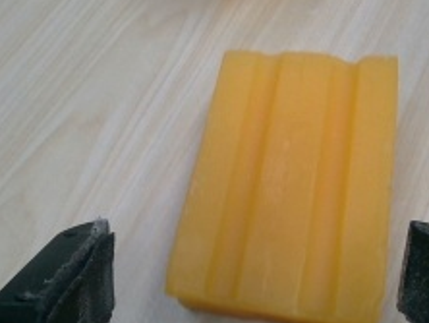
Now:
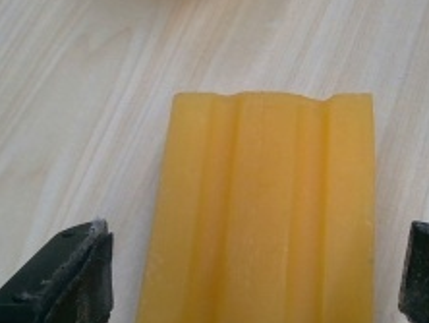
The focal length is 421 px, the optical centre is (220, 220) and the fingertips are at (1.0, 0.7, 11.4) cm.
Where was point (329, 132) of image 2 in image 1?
[358, 86]
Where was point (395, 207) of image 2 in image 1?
[408, 181]
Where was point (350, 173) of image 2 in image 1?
[374, 119]
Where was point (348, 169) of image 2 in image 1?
[373, 116]
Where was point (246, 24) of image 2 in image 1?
[289, 10]
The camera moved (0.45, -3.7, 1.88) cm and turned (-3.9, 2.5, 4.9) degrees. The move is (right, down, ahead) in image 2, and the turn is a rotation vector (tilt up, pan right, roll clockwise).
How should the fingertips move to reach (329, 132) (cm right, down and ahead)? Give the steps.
Match in image 1: (358, 86)
Lens distortion: small
Without the rotation = (358, 86) rotated by (3.9, -2.5, -4.9) degrees = (328, 45)
Parallax in y = 45 − 132 = -87 px
Pixels from centre = 45 − 220 = -175 px
Depth = (focal length × move down − pixels from centre × move ahead) / parallax = (421 × (-3.7) − (-175) × 1.88) / (-87) = (-1557.7 − (-329)) / (-87) = -1228.7 / (-87) = 14.1 cm
Right of the camera = (x − centre x) × depth / focal length = (329 − 220) × 14.1 / 421 = 3.7 cm
Down from the camera = (y − centre y) × depth / focal length = (132 − 220) × 14.1 / 421 = -2.9 cm
Offset = (right, down, depth) − fingertips = (3.7, -2.9, 14.1) − (1.0, 0.7, 11.4) = (2.7, -3.6, 2.7) cm
If I closed now, would that point be between the fingertips? no
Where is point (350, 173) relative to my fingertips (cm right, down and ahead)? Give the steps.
Match in image 1: (374, 119)
Lens distortion: small
Without the rotation = (374, 119) rotated by (3.9, -2.5, -4.9) degrees = (346, 78)
Parallax in y = 78 − 173 = -95 px
Pixels from centre = 78 − 220 = -142 px
Depth = (focal length × move down − pixels from centre × move ahead) / parallax = (421 × (-3.7) − (-142) × 1.88) / (-95) = (-1557.7 − (-266.96)) / (-95) = -1290.74 / (-95) = 13.6 cm
Right of the camera = (x − centre x) × depth / focal length = (350 − 220) × 13.6 / 421 = 4.2 cm
Down from the camera = (y − centre y) × depth / focal length = (173 − 220) × 13.6 / 421 = -1.5 cm
Offset = (right, down, depth) − fingertips = (4.2, -1.5, 13.6) − (1.0, 0.7, 11.4) = (3.2, -2.2, 2.2) cm
If I closed now, would that point be between the fingertips? no
